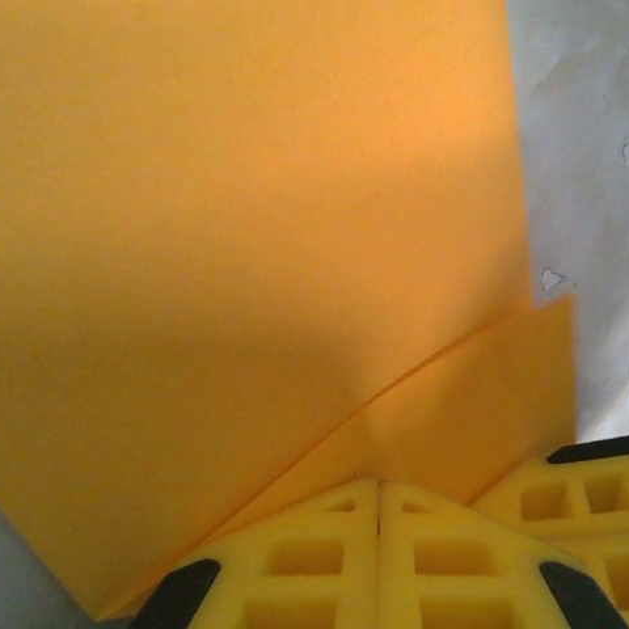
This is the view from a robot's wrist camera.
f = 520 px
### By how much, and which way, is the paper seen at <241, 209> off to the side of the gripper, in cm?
1.8 centimetres to the left

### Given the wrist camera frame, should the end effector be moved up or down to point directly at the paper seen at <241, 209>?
up

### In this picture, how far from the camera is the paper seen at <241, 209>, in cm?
6.7 centimetres

